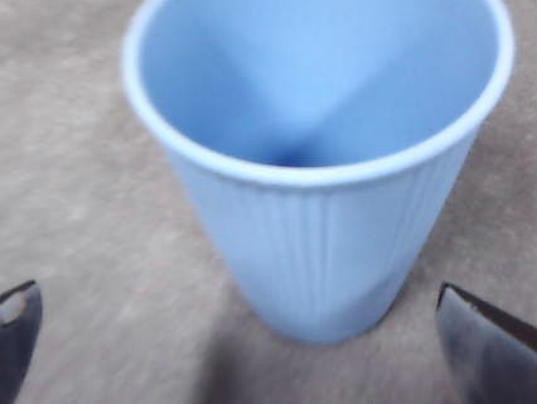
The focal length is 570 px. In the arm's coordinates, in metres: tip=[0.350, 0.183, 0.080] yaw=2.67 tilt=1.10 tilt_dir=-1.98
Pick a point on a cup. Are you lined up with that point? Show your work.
Cup: pixel (322, 138)
Where the gripper would land, going straight down: (241, 296)
Error right in the picture: about 0.025 m
Error up in the picture: about 0.066 m
Picture right, in the arm's axes = (cos(yaw), sin(yaw)) = (cos(2.67), sin(2.67)) = (-0.891, 0.454)
Picture up, in the arm's axes = (-sin(yaw), cos(yaw)) = (-0.454, -0.891)
Move = error right * picture right + error up * picture up = 0.025 * (-0.891, 0.454) + 0.066 * (-0.454, -0.891) = (-0.052, -0.047) m
Target = tip + move = (0.350, 0.183) + (-0.052, -0.047) = (0.298, 0.136) m
Distance to move = sqrt((-0.052)^2 + (-0.047)^2) = 0.070 m
Lined up (within 0.02 m)? 0.070 >= 0.02, so no
